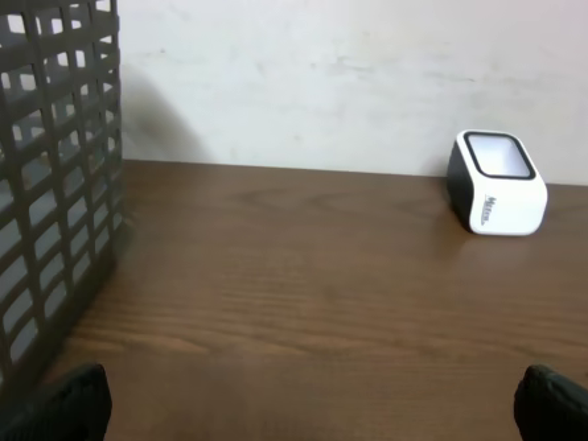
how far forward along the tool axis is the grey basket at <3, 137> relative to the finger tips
approx. 12.7 cm
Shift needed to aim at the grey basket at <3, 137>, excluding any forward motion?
left: 14.3 cm and up: 2.7 cm
